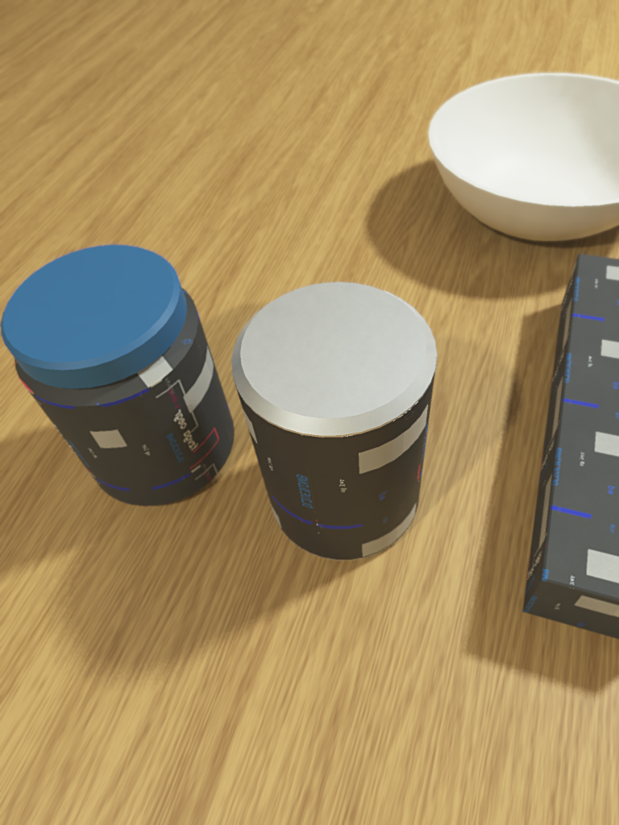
Q1. Ranking the spot at (x=57, y=343) and the bowl near (x=533, y=154) by distance from the camera, which comes out farther? Reply in plain English.
A1. Of the spot at (x=57, y=343) and the bowl near (x=533, y=154), the more distant from the viewpoint is the bowl near (x=533, y=154).

Q2. Looking at this photo, is the can near (x=338, y=413) or the jar near (x=122, y=371) farther from where the picture was taken? Reply in plain English.
A2. Out of the can near (x=338, y=413) and the jar near (x=122, y=371), the one further from the camera is the jar.

Q3. I'd like to know the distance between the jar near (x=122, y=371) and the spot at (x=444, y=388). (Unit: m) Reply in plain English.
A3. Taking depth into account, the jar near (x=122, y=371) and the spot at (x=444, y=388) are 0.182m apart.

